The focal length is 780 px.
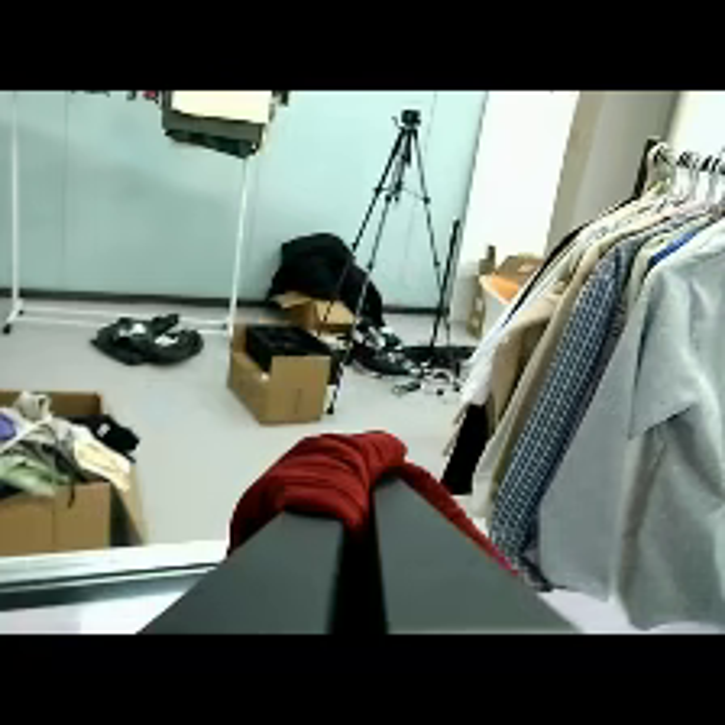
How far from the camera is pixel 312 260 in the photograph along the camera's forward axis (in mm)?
2952
